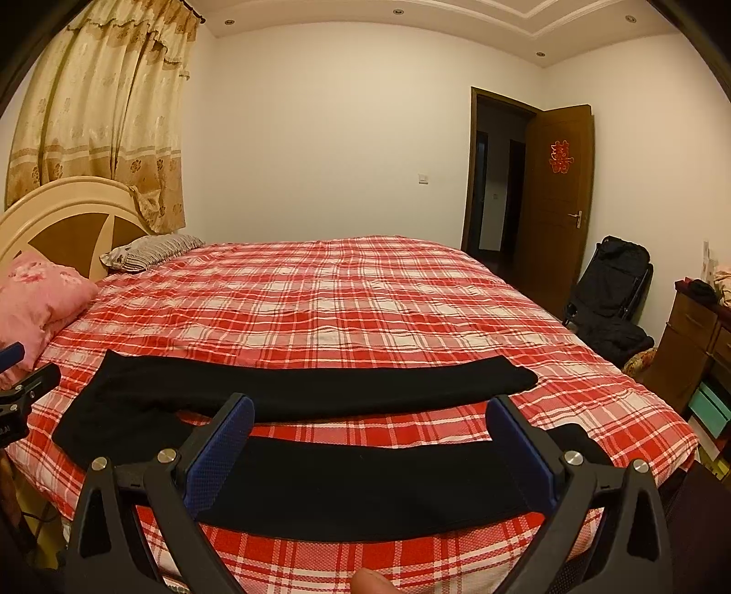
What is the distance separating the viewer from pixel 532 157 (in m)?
2.27

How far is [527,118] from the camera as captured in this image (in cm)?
218.9

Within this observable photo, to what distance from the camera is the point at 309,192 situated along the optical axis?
7.211ft

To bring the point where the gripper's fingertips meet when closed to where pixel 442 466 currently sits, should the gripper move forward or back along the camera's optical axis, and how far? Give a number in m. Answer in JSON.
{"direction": "forward", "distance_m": 0.157}

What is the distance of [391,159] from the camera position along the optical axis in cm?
217.8

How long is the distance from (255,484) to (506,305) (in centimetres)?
80.7

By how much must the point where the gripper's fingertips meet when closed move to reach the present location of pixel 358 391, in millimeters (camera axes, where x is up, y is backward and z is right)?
(-83, -298, -17)

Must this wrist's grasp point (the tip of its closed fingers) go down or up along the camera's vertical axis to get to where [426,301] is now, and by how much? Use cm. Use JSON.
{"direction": "up", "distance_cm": 7.4}

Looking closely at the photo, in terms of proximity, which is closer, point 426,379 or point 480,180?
point 426,379

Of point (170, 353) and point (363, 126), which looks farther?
point (363, 126)

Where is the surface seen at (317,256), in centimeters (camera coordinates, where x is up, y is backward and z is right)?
(26.5, -124.5, -23.2)

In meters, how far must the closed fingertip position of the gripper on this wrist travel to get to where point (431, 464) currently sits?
0.23

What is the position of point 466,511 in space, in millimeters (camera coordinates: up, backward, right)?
(-201, -222, 99)

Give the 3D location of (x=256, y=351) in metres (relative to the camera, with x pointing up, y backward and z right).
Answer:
(-0.075, -0.541, -0.231)

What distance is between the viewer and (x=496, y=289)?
0.94m

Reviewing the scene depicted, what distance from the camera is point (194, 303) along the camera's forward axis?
2.358ft

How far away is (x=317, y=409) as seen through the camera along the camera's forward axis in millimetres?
382

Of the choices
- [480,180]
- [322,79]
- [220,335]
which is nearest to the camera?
[220,335]

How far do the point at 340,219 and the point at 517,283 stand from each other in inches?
80.85

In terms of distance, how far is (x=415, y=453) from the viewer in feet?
1.02

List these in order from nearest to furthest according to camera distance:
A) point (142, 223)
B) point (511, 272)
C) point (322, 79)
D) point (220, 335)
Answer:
1. point (220, 335)
2. point (142, 223)
3. point (322, 79)
4. point (511, 272)

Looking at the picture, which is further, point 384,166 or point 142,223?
point 384,166

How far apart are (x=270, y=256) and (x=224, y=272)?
29.6 centimetres

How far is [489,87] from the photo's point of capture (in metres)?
1.87

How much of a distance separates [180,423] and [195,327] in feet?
1.10

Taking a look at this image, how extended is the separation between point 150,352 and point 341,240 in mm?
1282

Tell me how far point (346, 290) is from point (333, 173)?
1751 mm
